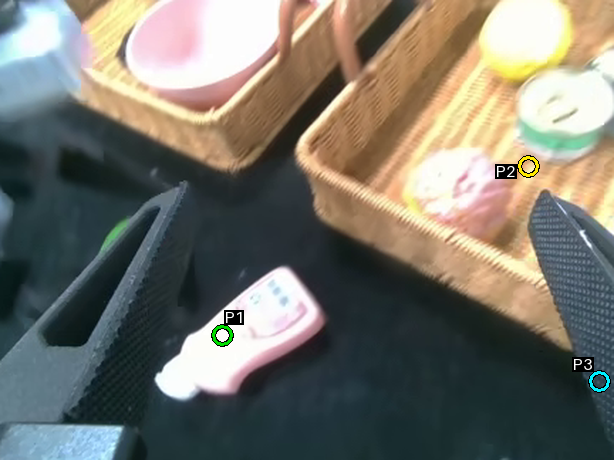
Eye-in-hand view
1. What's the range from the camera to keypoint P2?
35.2 centimeters
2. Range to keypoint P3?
9.1 centimeters
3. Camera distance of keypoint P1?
31.4 centimeters
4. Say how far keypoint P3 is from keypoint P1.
25.5 centimeters
